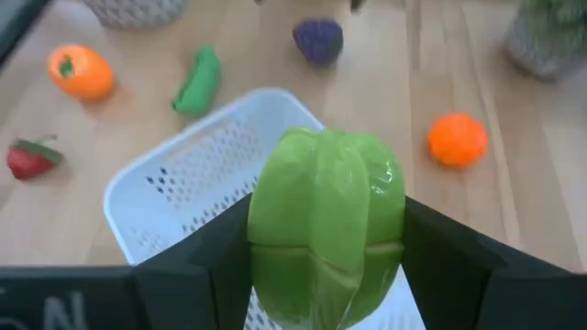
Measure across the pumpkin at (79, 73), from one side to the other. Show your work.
Real size ~ 5.1 cm
Edges: (72, 96), (88, 49)
Size in pixels = sqrt((88 - 72)**2 + (96 - 49)**2) = 50 px
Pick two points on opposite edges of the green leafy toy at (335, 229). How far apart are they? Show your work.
Real size ~ 4.8 cm
Edges: (248, 228), (402, 231)
Size in pixels = sqrt((402 - 248)**2 + (231 - 228)**2) = 154 px
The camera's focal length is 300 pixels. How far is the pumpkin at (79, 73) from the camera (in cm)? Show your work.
Distance from the camera = focal length * real size / size in pixels = 300 * 5.1 / 50 = 30.6 cm
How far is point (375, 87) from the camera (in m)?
0.340
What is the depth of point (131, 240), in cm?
18.6
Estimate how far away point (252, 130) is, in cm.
25.6
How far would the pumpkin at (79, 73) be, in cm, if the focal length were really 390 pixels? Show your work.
Distance from the camera = focal length * real size / size in pixels = 390 * 5.1 / 50 = 39.8 cm
